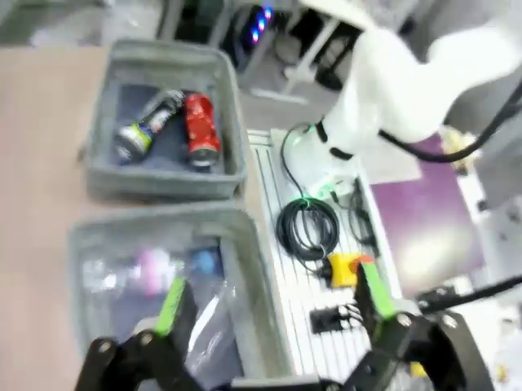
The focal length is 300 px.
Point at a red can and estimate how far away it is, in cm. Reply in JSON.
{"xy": [204, 142], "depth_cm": 44.1}
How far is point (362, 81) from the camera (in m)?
0.51
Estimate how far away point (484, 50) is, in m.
0.31
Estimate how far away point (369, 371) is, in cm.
7.1
